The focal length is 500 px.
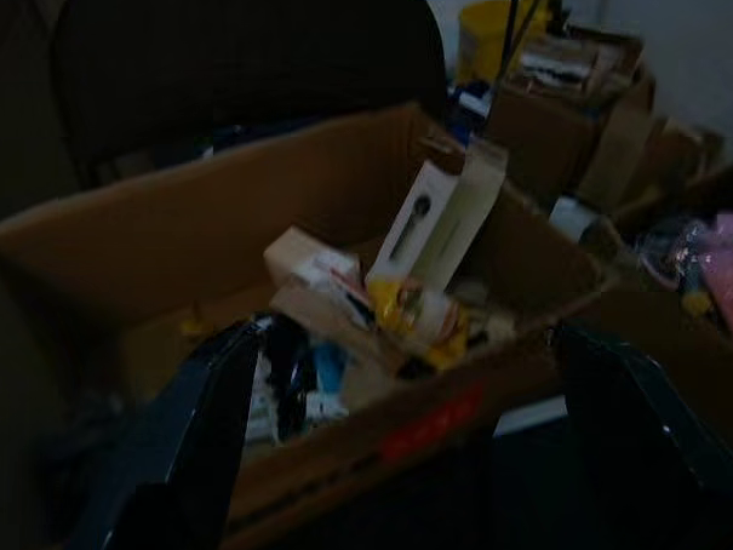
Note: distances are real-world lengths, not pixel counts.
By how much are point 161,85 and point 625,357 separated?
56.4 centimetres

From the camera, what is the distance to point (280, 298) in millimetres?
510

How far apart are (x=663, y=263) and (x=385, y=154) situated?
0.413 meters

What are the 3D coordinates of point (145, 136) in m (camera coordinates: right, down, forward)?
(-0.243, -0.153, 0.545)

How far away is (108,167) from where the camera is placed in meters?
0.562

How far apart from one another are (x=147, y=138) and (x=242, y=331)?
1.714 feet

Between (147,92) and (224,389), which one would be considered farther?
(147,92)

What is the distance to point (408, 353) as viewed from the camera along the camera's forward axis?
451 mm

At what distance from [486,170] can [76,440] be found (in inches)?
16.34

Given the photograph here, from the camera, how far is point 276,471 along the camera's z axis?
1.053 feet

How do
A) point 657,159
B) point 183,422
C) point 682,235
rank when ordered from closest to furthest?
point 183,422 < point 682,235 < point 657,159

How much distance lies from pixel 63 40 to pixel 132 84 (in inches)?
2.79

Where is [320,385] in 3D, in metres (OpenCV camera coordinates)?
(-0.042, 0.102, 0.458)

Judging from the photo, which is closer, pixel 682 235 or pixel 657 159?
pixel 682 235

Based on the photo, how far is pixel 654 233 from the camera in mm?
715

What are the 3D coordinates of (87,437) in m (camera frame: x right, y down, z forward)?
(-0.214, 0.125, 0.381)

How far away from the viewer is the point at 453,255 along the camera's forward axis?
494 millimetres

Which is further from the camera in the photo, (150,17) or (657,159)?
(657,159)

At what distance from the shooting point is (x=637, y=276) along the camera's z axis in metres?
0.686

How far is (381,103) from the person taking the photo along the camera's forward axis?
1.871ft

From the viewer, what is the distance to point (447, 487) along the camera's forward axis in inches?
32.91

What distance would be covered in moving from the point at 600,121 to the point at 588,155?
78 millimetres

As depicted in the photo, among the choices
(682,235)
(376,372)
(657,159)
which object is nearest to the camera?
(376,372)
